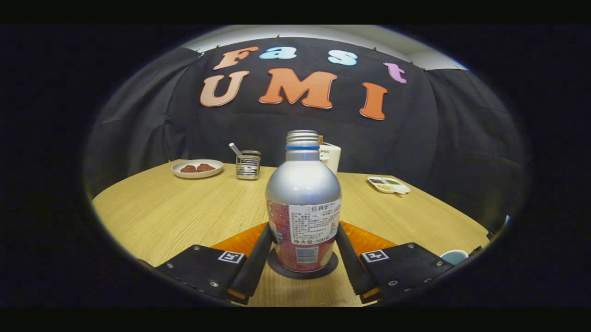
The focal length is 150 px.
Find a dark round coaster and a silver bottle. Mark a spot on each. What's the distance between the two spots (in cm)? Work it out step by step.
Dark round coaster: at (275, 265), depth ≈ 13.7 cm
Silver bottle: at (302, 186), depth ≈ 10.1 cm
Offset across the image ≈ 11.3 cm
Depth offset = 13.7 − 10.1 = 3.6 cm
Distance = √(offset across the image² + depth offset²) = √(11.3² + 3.6²) = 11.9 cm
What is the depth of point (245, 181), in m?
0.424
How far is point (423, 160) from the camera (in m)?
0.732
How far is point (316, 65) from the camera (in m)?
0.625
